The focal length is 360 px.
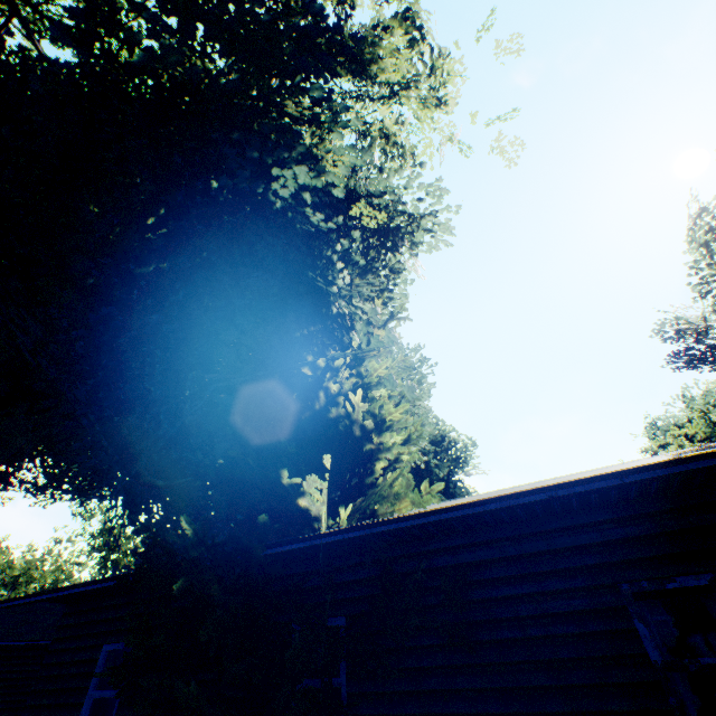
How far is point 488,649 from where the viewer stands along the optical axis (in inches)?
188

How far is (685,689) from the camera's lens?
9.96m

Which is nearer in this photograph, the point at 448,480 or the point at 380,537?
the point at 380,537

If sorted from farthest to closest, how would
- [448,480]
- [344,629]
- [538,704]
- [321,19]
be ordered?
1. [448,480]
2. [321,19]
3. [344,629]
4. [538,704]

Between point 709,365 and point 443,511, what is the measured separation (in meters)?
34.2

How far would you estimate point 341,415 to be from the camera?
7.92 m

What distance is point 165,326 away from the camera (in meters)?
8.84

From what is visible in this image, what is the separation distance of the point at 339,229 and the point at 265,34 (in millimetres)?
4048

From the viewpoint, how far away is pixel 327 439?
8.04 meters

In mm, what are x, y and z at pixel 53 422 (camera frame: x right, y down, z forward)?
(-6277, 1324, 7371)

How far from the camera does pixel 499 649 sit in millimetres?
4719

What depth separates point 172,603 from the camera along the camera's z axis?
24.9 ft

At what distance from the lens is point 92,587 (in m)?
7.24

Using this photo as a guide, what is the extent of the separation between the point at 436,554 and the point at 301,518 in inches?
95.5

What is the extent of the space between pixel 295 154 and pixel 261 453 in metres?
6.68

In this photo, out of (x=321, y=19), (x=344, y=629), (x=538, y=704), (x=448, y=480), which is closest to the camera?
(x=538, y=704)

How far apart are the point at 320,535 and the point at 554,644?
3309 millimetres

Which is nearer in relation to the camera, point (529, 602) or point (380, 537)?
point (529, 602)

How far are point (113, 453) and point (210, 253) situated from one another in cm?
495

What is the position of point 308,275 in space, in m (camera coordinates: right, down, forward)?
(-1.15, -1.91, 8.30)

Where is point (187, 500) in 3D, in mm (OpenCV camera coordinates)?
(-5332, 4458, 11188)

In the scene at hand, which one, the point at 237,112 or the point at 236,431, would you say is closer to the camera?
the point at 237,112

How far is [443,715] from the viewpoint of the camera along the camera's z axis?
4609 millimetres
